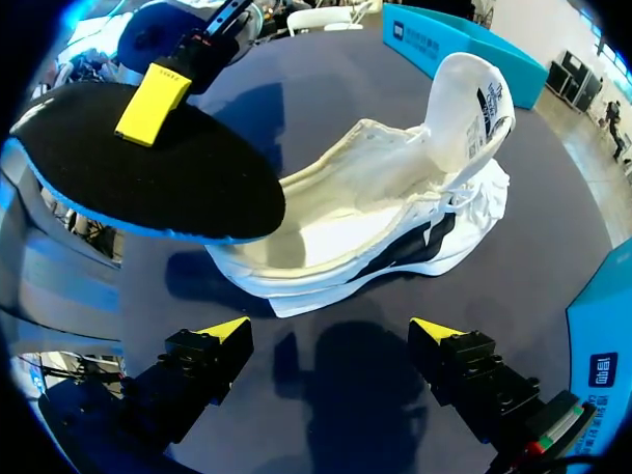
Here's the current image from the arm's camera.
| less depth (the spot at pixel (x=276, y=356) vs the spot at pixel (x=241, y=186)) | the spot at pixel (x=241, y=186) |
| viewer distance to the spot at pixel (x=421, y=311) | 18 centimeters |
| the spot at pixel (x=360, y=86) distance to camera | 33 centimeters |
| the spot at pixel (x=314, y=384) depth estimate | 17 centimeters |
| the spot at pixel (x=438, y=109) z distance from camera | 10 centimeters |
